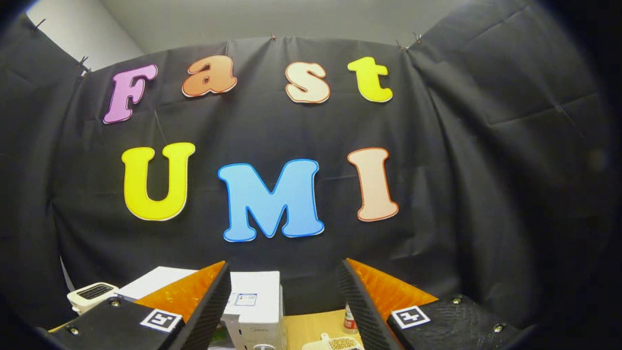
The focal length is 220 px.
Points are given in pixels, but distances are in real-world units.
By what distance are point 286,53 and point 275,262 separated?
3.228ft

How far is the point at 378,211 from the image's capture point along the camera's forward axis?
0.800m

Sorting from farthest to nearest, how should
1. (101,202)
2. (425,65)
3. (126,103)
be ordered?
(425,65) → (126,103) → (101,202)

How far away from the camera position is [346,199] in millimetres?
788

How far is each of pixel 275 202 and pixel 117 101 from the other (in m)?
0.865

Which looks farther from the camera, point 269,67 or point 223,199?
point 269,67

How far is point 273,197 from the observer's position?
741 millimetres

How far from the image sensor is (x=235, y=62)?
76.5 cm

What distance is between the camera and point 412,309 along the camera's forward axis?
72 mm

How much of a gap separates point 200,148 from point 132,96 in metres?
0.457

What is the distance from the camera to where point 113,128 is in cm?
60.3

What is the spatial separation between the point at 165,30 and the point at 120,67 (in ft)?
4.154

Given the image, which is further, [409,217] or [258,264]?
[409,217]

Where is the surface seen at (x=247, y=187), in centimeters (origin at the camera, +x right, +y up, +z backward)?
(-21.8, -5.0, -72.6)

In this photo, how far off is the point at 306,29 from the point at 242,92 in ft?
4.964

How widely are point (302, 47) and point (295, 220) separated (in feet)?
2.865

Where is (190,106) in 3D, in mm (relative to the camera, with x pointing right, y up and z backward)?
(-448, 297, -696)

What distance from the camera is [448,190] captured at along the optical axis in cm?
78.7

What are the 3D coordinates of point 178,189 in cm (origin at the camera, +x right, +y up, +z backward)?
(-44.6, -5.9, -64.4)

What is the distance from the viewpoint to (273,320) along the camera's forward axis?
33.5 centimetres

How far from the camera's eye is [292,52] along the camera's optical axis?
33.71 inches

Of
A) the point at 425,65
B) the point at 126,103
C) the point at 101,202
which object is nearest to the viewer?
the point at 101,202

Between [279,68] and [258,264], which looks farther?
[279,68]
